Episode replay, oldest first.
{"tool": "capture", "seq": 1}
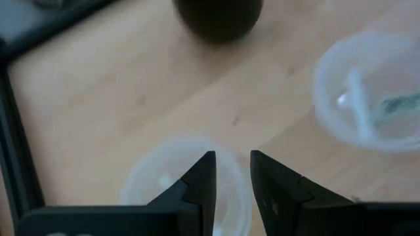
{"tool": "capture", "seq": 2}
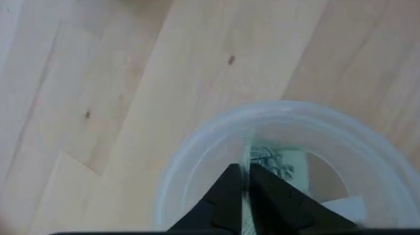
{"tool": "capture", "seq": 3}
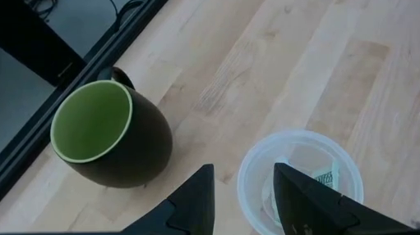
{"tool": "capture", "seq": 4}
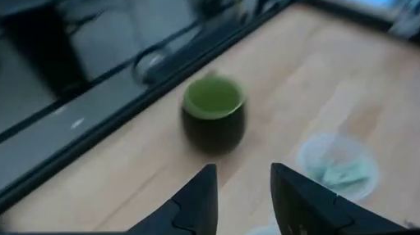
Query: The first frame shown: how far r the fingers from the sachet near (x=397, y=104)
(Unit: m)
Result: Approximately 0.212 m.
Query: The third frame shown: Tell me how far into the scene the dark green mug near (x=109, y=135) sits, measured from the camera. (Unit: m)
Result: Approximately 0.286 m.
